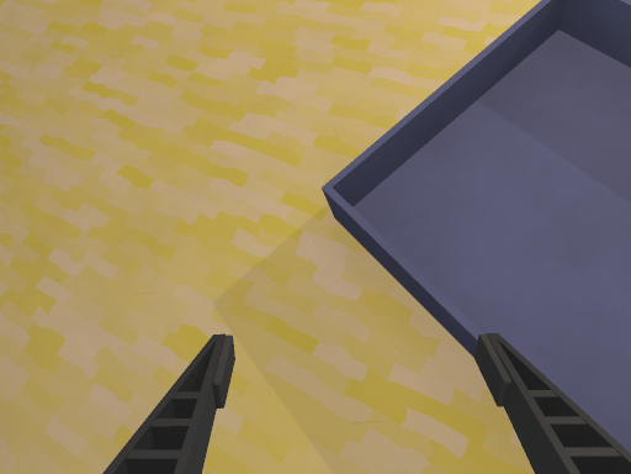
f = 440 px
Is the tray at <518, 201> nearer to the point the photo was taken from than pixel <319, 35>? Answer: yes
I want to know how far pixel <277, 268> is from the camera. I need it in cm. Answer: around 27.9 centimeters
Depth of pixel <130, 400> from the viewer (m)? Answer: around 0.268 meters
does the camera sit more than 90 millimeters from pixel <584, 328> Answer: yes
